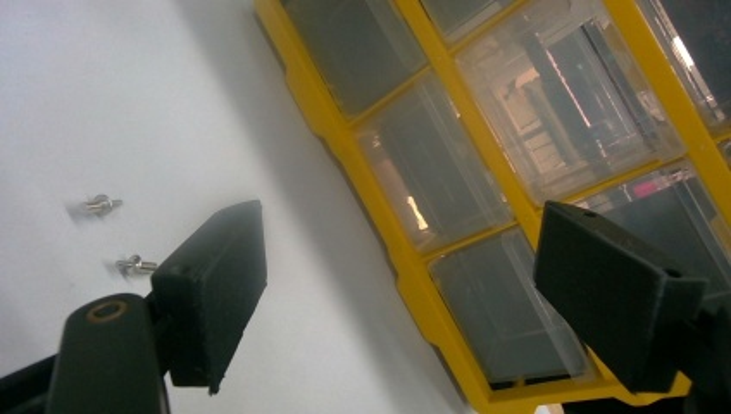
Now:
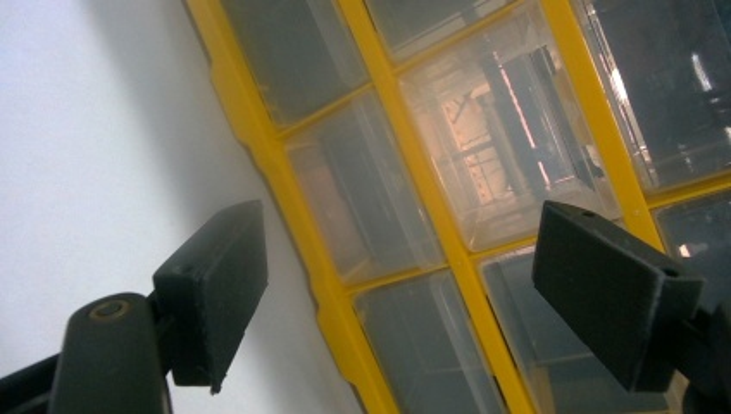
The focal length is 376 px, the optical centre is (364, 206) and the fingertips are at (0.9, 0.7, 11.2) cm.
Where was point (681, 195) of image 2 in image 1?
out of view
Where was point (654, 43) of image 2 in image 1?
[711, 4]
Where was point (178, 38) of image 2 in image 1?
[258, 53]
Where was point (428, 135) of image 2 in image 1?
[488, 108]
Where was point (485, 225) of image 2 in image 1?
[547, 187]
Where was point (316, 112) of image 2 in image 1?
[381, 99]
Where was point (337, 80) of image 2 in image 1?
[398, 66]
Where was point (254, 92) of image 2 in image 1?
[324, 90]
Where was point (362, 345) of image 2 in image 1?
[441, 308]
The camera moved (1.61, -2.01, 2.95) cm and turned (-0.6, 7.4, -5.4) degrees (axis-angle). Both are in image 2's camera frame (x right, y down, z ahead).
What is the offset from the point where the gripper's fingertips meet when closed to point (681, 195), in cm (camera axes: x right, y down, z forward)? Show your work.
Match in image 1: out of view, so can't triangulate
Depth by eye ≈ 18.6 cm
Right of the camera ≈ 15.9 cm
Down from the camera ≈ -0.5 cm
Offset = (right, down, depth) - fingertips = (15.9, -0.5, 18.6) - (0.9, 0.7, 11.2) = (15.0, -1.2, 7.4) cm
Would closing now pinch that exact spot? no
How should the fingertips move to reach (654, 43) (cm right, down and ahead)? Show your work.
Match in image 1: (711, 4)
Lens distortion: too large to triangulate
Depth by eye ≈ 22.4 cm
Right of the camera ≈ 17.4 cm
Down from the camera ≈ -9.8 cm
Offset = (right, down, depth) - fingertips = (17.4, -9.8, 22.4) - (0.9, 0.7, 11.2) = (16.5, -10.5, 11.2) cm
Would closing now pinch that exact spot? no
